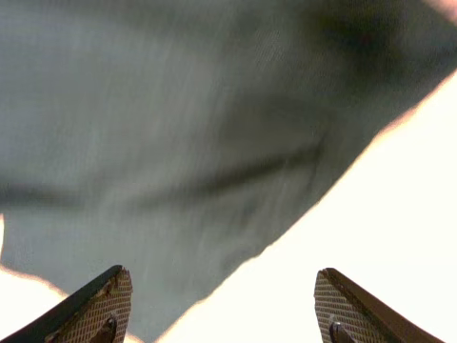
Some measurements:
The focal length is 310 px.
the black fabric near (x=149, y=124) camera range: 18.2cm
the black fabric near (x=149, y=124) up/down offset (gripper frame): 2.0cm up
L/R offset to the black fabric near (x=149, y=124): 4.3cm to the left
